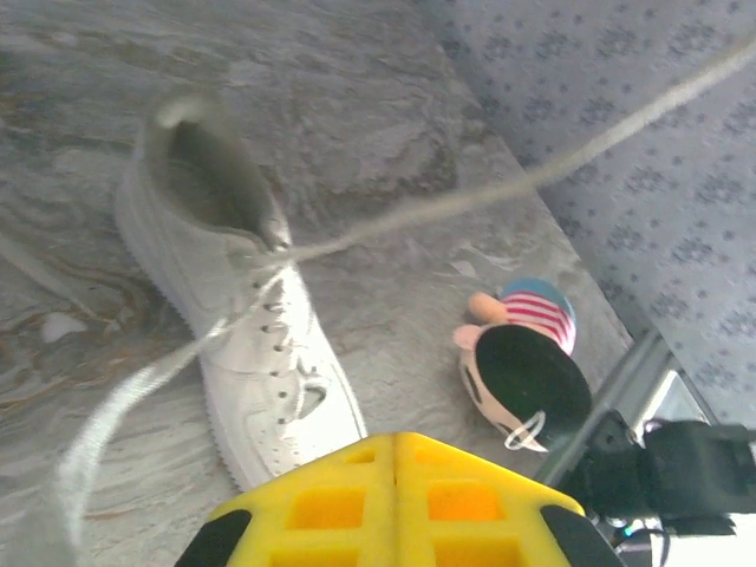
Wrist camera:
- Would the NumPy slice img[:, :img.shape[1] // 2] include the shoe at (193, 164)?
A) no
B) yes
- B)
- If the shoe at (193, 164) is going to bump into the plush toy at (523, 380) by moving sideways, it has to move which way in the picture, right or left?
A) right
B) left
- A)
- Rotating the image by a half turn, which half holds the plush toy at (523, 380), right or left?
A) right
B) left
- B)
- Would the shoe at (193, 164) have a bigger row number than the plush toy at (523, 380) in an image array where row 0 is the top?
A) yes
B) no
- B)
